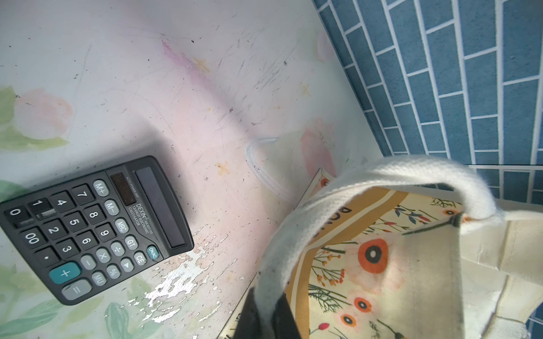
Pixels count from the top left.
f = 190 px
Which is further off, the spot at pixel <149, 194> or the spot at pixel <247, 77>? The spot at pixel <247, 77> is more distant.
Depth estimate for the spot at pixel <87, 296>, please. It's about 21.3 centimetres away.
camera to the spot at pixel <384, 12> distance pls It's 32.2 centimetres away.
For this image, determine the depth of the spot at pixel <84, 100>. The camera is 20.4 centimetres from the spot at pixel <84, 100>.
So how far is the spot at pixel <84, 100> from the spot at pixel <87, 296>? 20.2 centimetres or so.
